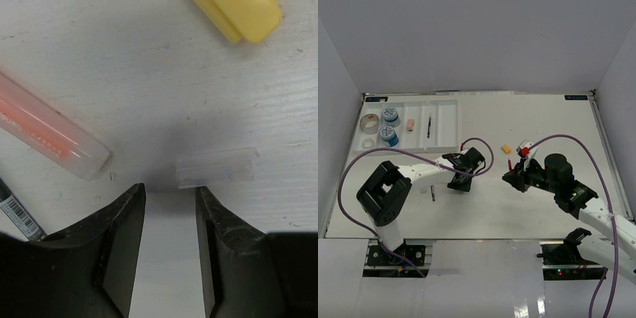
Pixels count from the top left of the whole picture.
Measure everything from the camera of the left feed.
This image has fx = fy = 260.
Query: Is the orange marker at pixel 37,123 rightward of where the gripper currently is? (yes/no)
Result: No
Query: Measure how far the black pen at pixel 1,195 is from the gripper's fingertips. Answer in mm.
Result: About 107 mm from the black pen at pixel 1,195.
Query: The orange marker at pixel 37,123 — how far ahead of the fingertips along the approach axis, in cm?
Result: Looks like 1.4 cm.
